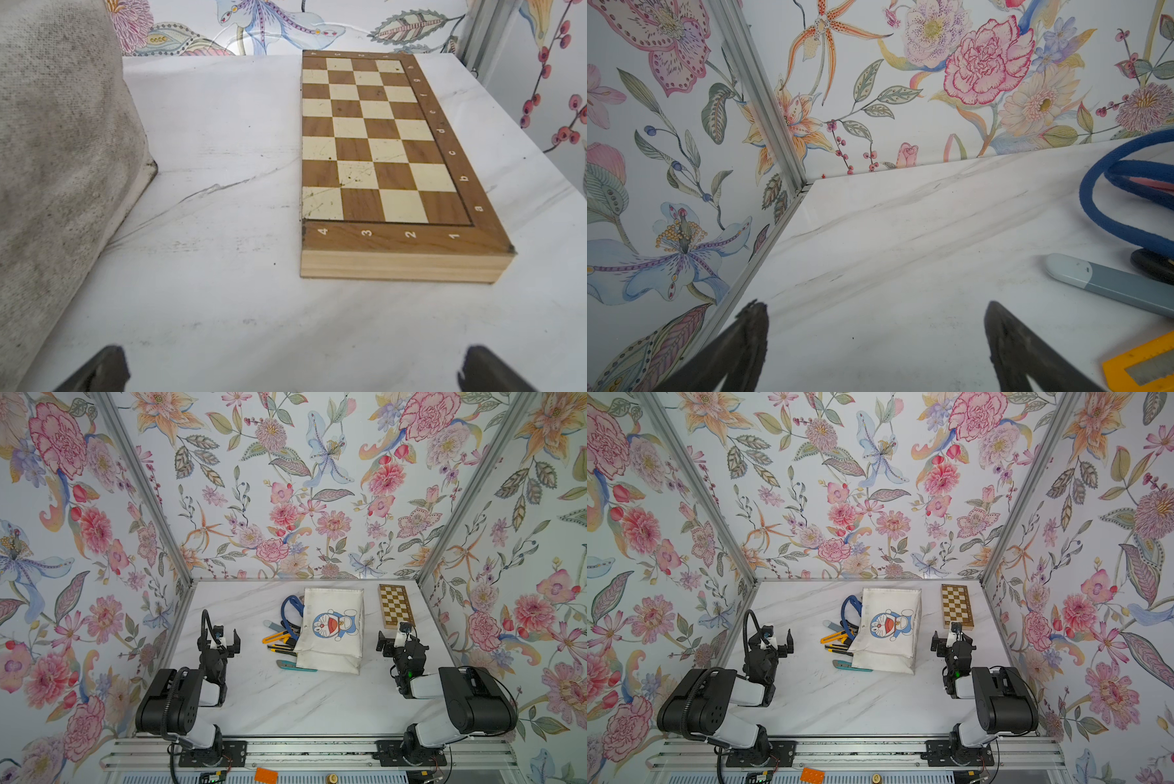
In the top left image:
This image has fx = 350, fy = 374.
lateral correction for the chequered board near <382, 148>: right 0.06 meters
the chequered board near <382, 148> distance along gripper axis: 0.17 meters
